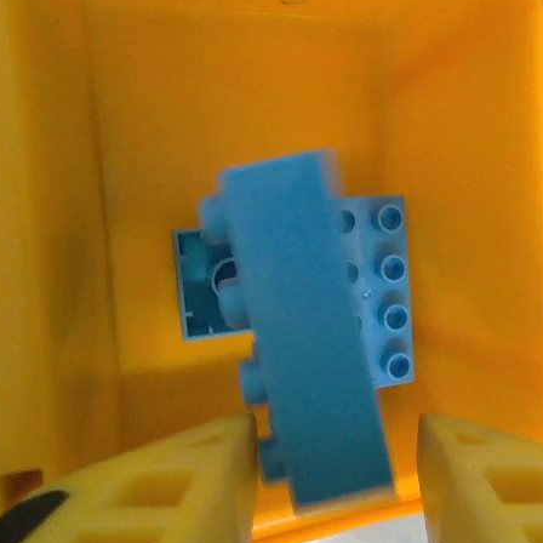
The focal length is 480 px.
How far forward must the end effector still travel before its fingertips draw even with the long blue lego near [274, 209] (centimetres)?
0.5 cm.
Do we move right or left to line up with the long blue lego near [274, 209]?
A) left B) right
A
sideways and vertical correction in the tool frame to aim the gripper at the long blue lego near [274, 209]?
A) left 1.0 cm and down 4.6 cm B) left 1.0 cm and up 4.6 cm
B
